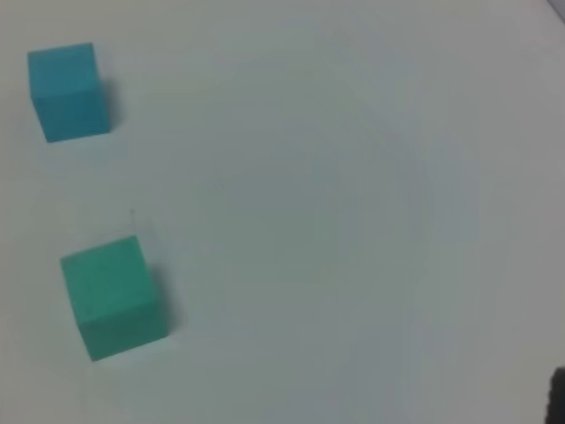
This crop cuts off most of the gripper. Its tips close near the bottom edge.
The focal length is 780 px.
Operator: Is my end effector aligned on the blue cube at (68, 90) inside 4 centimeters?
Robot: No.
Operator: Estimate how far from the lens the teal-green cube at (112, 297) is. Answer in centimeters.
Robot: Approx. 34.8 centimeters.
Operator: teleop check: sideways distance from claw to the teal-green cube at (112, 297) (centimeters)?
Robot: 5.0 centimeters to the left.
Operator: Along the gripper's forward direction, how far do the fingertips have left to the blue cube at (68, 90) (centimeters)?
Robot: Approx. 33.0 centimeters.
